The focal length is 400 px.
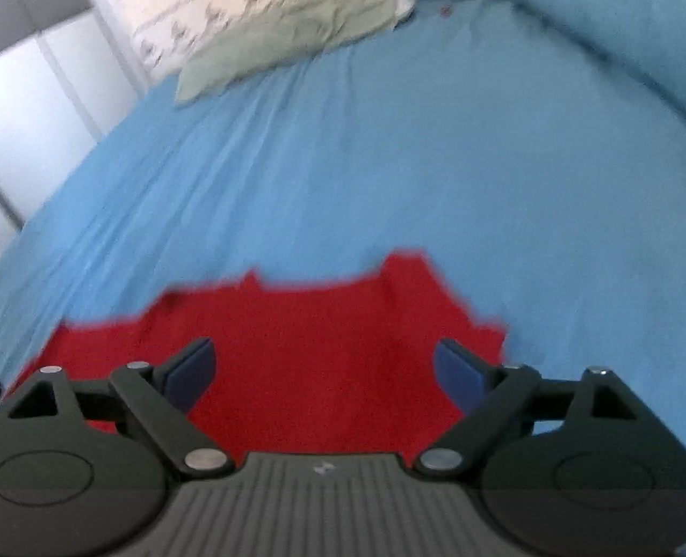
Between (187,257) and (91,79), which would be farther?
(91,79)

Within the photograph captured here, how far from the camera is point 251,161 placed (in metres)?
0.496

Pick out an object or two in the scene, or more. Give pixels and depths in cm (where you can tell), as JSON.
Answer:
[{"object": "blue bedspread", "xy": [424, 160], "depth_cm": 35.5}, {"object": "bulky blue bolster", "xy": [639, 26]}]

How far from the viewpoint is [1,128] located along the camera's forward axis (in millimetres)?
805

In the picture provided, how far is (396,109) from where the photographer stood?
0.464 m

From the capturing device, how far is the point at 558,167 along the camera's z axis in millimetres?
278

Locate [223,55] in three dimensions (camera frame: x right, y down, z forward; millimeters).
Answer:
(-283, -540, 825)

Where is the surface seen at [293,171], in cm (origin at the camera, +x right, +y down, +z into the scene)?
(-5.4, -11.8, 43.0)

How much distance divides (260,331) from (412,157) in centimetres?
22.1

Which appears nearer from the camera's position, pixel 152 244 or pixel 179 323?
pixel 179 323

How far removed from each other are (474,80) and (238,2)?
943 millimetres

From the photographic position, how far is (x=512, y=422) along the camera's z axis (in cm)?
7.3

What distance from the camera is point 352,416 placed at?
19.7cm

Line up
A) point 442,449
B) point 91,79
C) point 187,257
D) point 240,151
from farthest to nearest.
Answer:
1. point 91,79
2. point 240,151
3. point 187,257
4. point 442,449

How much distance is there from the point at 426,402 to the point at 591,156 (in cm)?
24.4

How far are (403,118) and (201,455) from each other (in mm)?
447

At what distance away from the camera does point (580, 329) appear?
7.17 inches

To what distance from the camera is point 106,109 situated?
1.290 metres
